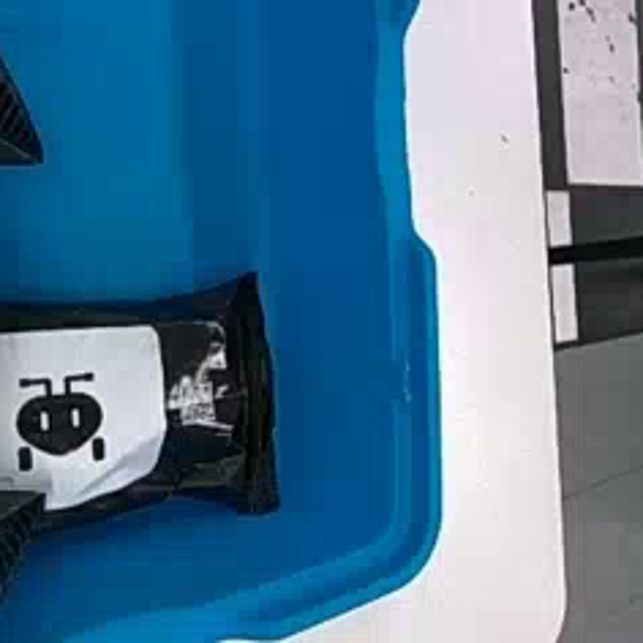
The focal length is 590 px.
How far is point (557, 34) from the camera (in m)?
1.598
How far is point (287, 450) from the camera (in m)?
0.243
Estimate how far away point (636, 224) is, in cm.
179.3
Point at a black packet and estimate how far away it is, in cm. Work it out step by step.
Pixel: (93, 404)
Endpoints: (60, 307), (65, 525)
Size in pixels = √((65 - 60)² + (525 - 307)²) = 218 px
Physical size ≈ 6.7 cm
Distance = focal length × physical size / size in pixels = 590 × 6.7 / 218 = 18.1 cm
